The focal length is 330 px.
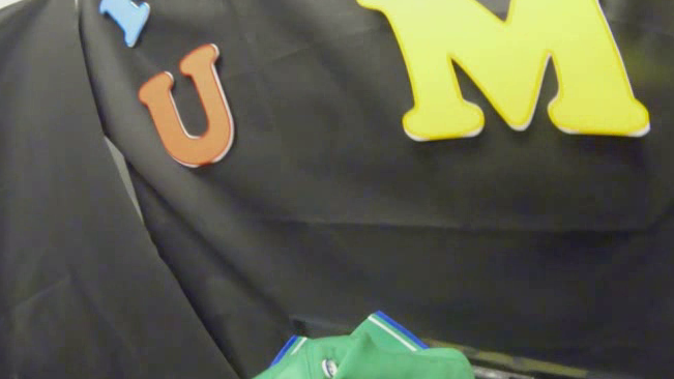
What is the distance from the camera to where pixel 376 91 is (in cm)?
50.7

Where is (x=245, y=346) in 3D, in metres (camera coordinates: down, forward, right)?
(0.628, 1.030, -0.328)

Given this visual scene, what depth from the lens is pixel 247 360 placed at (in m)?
1.040

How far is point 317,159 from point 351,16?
1.022 ft

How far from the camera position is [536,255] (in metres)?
0.482

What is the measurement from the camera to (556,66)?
0.348 meters

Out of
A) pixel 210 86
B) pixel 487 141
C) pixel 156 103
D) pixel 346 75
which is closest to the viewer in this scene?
pixel 487 141

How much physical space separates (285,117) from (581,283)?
0.641 metres

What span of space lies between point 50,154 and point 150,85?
1.304 ft

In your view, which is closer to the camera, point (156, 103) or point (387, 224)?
point (387, 224)

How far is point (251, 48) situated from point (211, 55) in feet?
0.372

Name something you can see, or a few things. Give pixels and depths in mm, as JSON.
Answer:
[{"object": "booth wall", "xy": [376, 224], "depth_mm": 617}]

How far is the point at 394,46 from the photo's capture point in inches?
18.01

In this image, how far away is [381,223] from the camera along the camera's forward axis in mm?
610

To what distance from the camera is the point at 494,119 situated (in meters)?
0.433

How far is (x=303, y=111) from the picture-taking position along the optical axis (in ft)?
1.937

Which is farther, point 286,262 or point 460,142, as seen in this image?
point 286,262

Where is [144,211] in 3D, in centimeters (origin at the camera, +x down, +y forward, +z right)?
(5.1, 92.7, -60.3)
